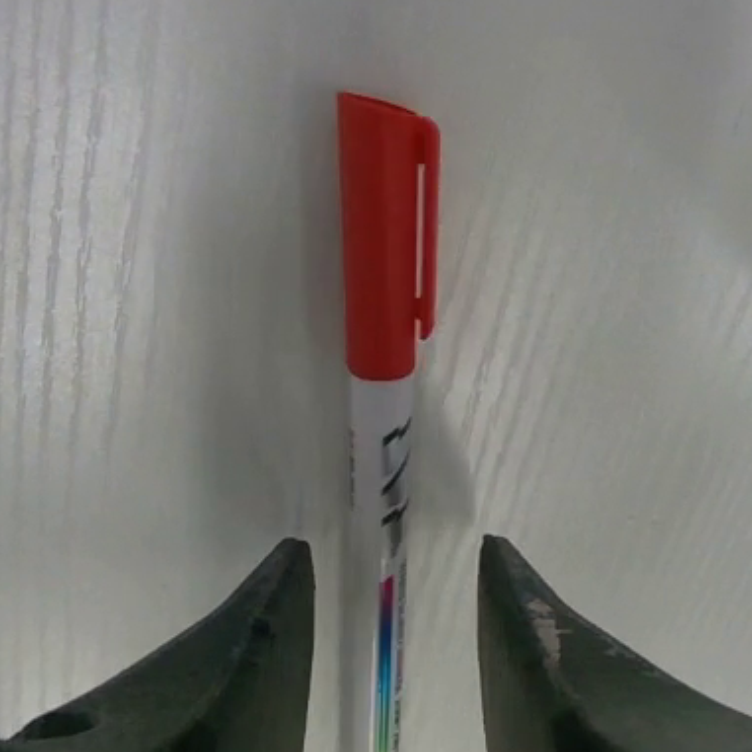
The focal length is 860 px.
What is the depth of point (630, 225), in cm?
14.4
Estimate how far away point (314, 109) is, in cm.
12.9
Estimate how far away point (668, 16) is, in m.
0.131
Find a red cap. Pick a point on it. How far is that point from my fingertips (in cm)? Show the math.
Where the fingertips would meet: at (393, 558), depth: about 14.9 cm
Red cap: at (387, 137), depth: about 12.3 cm
Ahead = object depth - fingertip depth = 12.3 - 14.9 = -2.6 cm
Right of the fingertips: about 0.0 cm
Down from the fingertips: about -6.4 cm
Distance = sqrt(ahead^2 + right^2 + down^2) = sqrt((-2.6)^2 + 0.0^2 + (-6.4)^2) = 6.9 cm
